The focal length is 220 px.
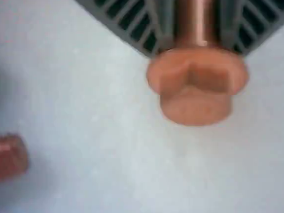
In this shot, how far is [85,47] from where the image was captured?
10.2cm

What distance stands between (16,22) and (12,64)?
0.065ft

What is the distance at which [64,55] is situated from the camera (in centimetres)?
10.3

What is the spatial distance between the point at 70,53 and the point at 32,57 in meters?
0.018

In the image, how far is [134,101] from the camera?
0.380 ft

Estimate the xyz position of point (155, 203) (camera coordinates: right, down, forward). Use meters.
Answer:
(0.009, 0.065, 0.152)

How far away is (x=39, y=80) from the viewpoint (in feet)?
0.357

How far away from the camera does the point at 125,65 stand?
0.350ft

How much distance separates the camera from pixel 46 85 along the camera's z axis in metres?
0.110

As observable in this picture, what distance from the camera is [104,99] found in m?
0.115

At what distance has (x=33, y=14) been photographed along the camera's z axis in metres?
0.095

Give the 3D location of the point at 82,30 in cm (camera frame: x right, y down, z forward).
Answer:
(-2.6, -3.3, 9.9)

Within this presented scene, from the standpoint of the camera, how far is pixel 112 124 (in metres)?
0.122

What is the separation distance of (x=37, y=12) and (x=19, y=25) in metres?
0.010

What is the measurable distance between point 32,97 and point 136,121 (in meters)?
0.055

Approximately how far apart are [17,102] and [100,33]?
0.188 feet

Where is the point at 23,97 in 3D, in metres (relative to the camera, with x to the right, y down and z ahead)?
(-0.060, -0.005, 0.113)

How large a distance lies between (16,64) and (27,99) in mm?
19
